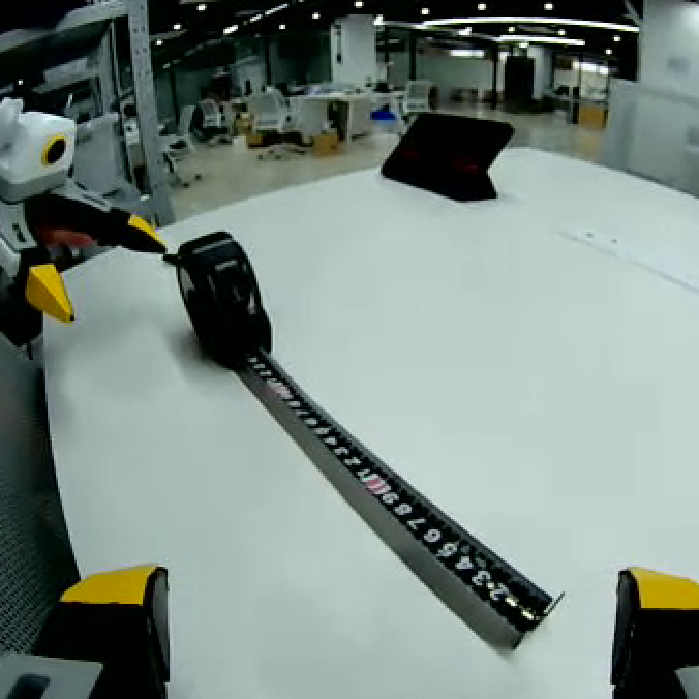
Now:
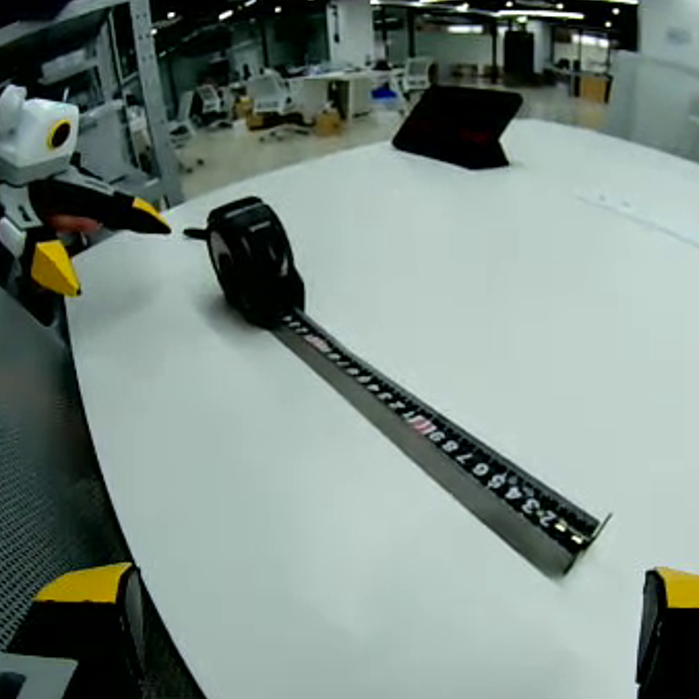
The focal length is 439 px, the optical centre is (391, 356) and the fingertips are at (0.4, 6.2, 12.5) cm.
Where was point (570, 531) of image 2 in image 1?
[521, 607]
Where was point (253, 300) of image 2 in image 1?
[218, 340]
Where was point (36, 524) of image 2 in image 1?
out of view
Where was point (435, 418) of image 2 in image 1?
[390, 478]
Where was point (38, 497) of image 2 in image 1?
[2, 526]
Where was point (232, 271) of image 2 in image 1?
[198, 309]
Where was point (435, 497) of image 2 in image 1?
[384, 561]
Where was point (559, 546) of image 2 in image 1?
[508, 624]
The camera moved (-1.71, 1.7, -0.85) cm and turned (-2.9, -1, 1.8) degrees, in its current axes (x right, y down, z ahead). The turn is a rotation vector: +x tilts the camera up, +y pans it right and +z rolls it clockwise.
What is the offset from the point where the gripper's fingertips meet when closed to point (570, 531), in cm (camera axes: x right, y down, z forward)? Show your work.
In image 1: (521, 607)
Lens distortion: too large to triangulate
Depth by eye ≈ 16.0 cm
Right of the camera ≈ 7.4 cm
Down from the camera ≈ 7.2 cm
Offset = (right, down, depth) - fingertips = (7.4, 7.2, 16.0) - (0.4, 6.2, 12.5) = (7.0, 1.0, 3.5) cm
Would the fingertips close on that exact spot? no
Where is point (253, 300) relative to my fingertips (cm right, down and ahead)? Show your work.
In image 1: (218, 340)
Lens distortion: too large to triangulate
Depth by eye ≈ 29.6 cm
Right of the camera ≈ -9.7 cm
Down from the camera ≈ -3.9 cm
Offset = (right, down, depth) - fingertips = (-9.7, -3.9, 29.6) - (0.4, 6.2, 12.5) = (-10.1, -10.1, 17.1) cm
Would the fingertips close on that exact spot? no
